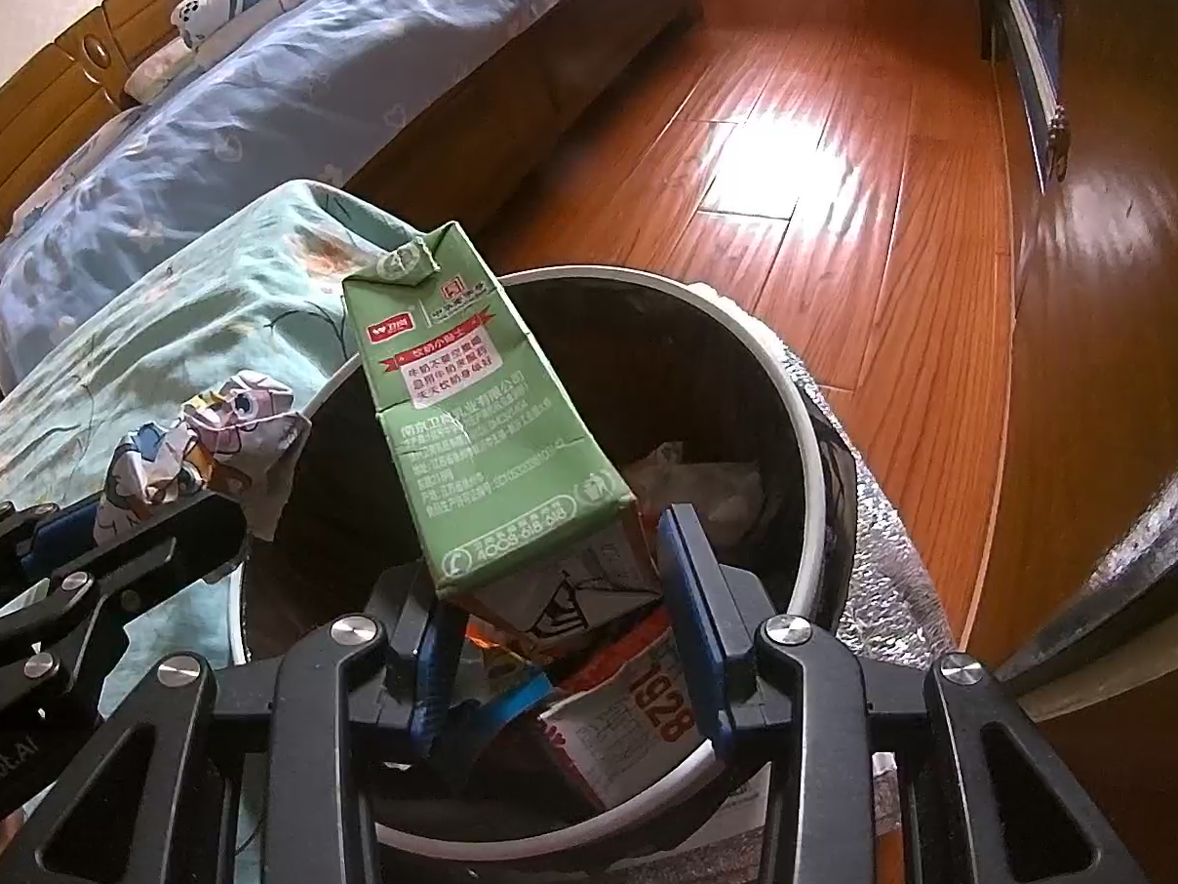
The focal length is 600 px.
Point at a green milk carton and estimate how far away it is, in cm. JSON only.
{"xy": [504, 474], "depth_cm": 9.3}
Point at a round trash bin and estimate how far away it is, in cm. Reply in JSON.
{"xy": [650, 359], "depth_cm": 22.9}
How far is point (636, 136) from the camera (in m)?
1.195
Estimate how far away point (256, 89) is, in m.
0.650
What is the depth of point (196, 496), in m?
0.123
